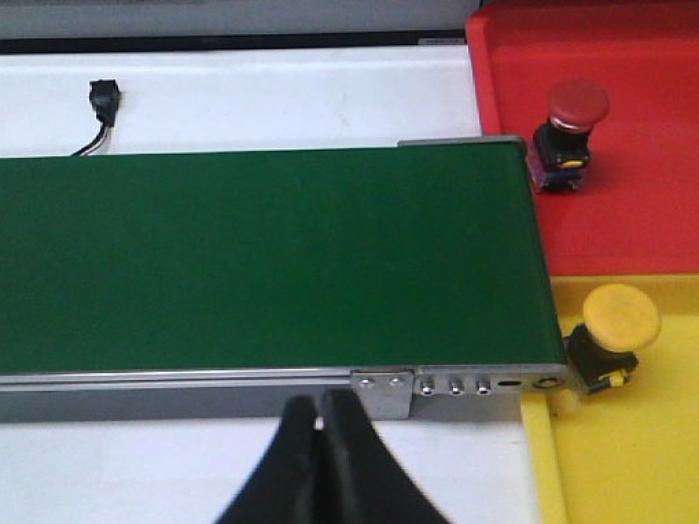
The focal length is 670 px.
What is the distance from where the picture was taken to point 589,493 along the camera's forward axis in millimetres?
377

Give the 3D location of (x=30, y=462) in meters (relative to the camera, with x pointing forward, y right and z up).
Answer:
(0.390, -0.186, -0.118)

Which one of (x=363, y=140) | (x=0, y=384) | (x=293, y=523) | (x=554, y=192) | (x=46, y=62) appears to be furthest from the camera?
(x=46, y=62)

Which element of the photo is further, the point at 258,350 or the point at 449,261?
the point at 449,261

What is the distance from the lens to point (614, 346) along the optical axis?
34.7cm

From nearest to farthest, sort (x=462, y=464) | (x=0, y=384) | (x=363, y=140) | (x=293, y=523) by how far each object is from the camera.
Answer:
(x=293, y=523)
(x=0, y=384)
(x=462, y=464)
(x=363, y=140)

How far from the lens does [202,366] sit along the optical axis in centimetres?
34.7

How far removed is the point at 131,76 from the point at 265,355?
324mm

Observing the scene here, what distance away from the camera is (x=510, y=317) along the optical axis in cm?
36.1

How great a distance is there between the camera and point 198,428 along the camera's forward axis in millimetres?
401

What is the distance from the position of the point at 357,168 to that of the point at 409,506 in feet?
1.14

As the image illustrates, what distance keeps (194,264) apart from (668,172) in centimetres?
34.2

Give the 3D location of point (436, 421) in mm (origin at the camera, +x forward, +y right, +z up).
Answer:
(401, 51, -94)

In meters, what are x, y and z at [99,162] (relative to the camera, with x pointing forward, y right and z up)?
(0.417, -0.156, 0.062)

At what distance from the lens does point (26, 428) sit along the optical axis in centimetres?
40.1

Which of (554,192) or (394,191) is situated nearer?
(394,191)

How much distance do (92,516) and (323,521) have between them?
0.34 m

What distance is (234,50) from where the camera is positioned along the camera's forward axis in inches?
22.70

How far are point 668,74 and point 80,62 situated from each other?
18.87 inches

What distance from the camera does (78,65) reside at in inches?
22.34

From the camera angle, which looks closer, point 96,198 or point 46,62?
point 96,198

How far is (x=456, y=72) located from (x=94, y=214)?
1.035 ft

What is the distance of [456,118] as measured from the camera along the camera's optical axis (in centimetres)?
53.1
